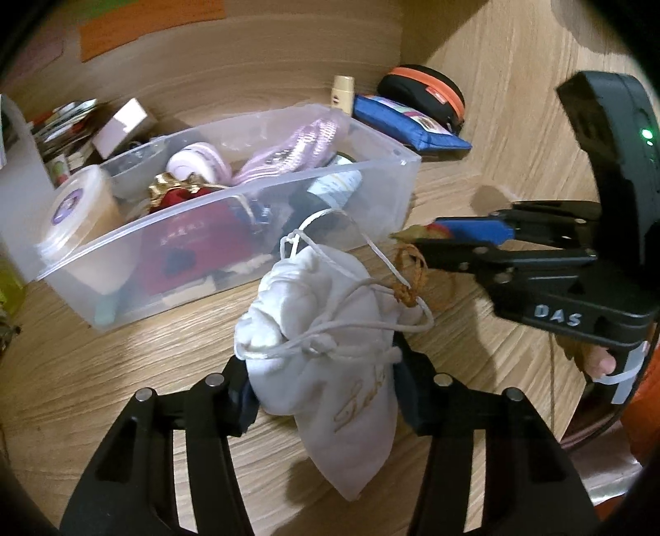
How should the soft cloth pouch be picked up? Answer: Grip it gently by the gathered fabric
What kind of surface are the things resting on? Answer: A light wood-grain surface
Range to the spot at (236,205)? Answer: ~0.117 meters
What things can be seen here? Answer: White drawstring pouch, clear plastic bin, lidded jar, blue pouch, black case with orange trim, black grippers
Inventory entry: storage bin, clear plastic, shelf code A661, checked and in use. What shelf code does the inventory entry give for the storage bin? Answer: The shelf code is A661.
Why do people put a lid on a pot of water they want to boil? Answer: It traps heat so it boils faster
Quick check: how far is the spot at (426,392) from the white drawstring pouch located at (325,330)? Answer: ~0.040 meters
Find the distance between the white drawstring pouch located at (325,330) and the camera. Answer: ~0.081 meters
